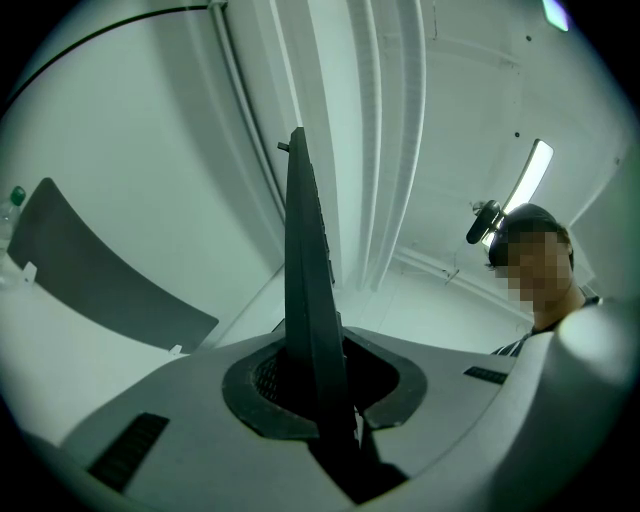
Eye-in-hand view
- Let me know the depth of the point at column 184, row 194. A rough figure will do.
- Approx. 19 in
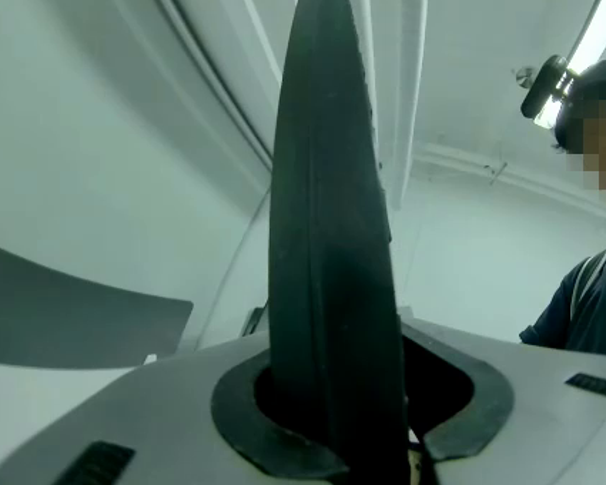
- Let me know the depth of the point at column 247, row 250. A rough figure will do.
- Approx. 50 in
